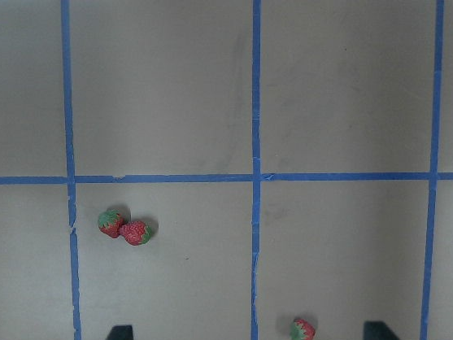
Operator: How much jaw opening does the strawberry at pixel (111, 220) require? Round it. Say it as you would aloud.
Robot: Three centimetres.
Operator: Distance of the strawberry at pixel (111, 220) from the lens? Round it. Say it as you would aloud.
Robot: Forty-seven centimetres.
